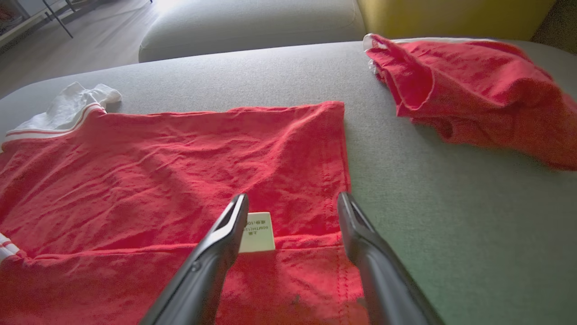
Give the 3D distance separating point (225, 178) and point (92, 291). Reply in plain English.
Best guess: 126 millimeters.

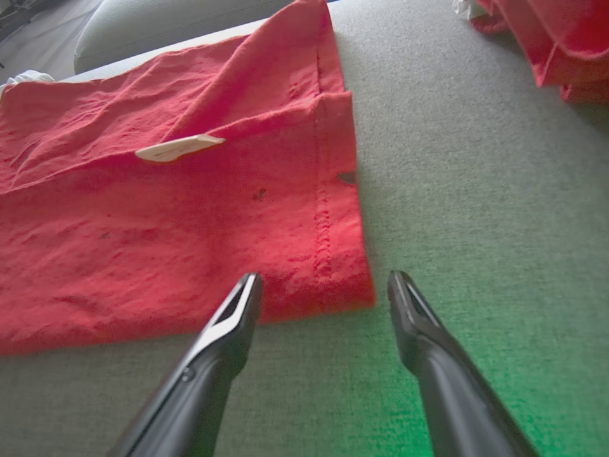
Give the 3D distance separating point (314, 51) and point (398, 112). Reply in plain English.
Best guess: 73 millimeters.

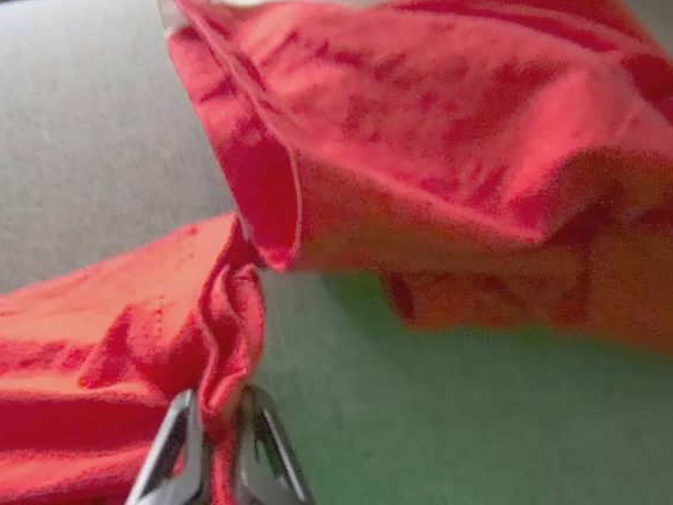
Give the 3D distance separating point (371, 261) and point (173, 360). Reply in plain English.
Best guess: 51 millimeters.

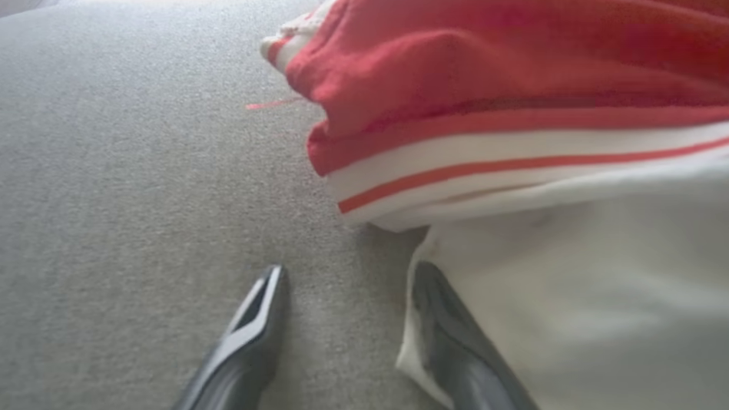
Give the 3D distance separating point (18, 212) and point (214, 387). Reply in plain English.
Best guess: 102 millimeters.

